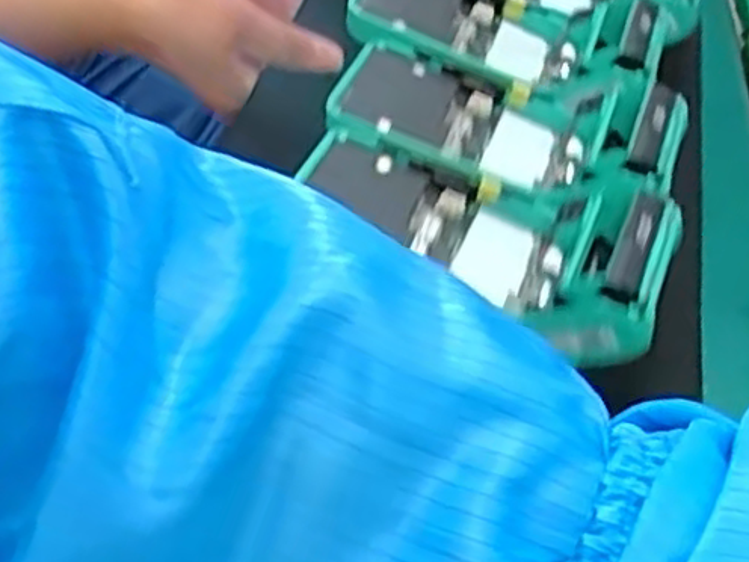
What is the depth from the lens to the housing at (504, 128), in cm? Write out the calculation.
Edge pixels: (327, 105), (679, 144)
Actual span across the line of sight ≈ 18.1 cm
Span in pixels = √((679 - 327)² + (144 - 105)²) = 354 px
Focal length ≈ 980 px
Depth = focal length × actual span / span in pixels = 980 × 18.1 / 354 = 50.1 cm
